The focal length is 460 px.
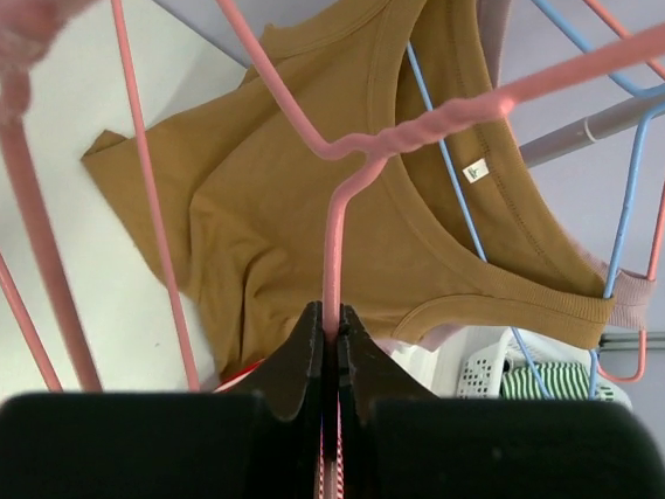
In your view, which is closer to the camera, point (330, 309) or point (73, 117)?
point (330, 309)

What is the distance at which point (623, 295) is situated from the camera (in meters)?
0.324

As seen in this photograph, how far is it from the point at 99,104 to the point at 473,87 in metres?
0.408

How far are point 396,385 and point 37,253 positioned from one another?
18.27 inches

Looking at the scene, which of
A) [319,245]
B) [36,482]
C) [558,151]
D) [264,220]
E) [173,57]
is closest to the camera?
[36,482]

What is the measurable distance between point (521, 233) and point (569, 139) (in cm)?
11.1

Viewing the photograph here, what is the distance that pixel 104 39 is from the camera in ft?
1.697

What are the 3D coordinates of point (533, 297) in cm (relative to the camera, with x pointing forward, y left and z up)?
(30.4, -13.6, -3.2)

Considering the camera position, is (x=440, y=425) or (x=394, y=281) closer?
(x=440, y=425)

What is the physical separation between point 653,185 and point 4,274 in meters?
0.722

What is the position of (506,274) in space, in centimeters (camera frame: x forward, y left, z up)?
(31.2, -12.0, -1.7)

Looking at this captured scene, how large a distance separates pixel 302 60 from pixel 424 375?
1.578ft

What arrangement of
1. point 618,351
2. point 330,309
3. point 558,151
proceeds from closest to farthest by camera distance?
point 330,309, point 558,151, point 618,351

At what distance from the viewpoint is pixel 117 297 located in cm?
46.8

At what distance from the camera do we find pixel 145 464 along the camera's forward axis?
0.031m

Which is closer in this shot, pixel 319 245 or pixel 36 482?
pixel 36 482

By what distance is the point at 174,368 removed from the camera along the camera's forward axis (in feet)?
1.587

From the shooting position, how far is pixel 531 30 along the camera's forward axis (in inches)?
17.02

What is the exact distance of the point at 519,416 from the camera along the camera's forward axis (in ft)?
0.109

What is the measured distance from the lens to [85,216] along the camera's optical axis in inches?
18.45

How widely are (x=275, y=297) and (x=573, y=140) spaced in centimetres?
34.1

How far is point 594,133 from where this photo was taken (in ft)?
1.130

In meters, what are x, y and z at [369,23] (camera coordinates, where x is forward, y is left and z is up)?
(0.305, -0.025, 0.151)
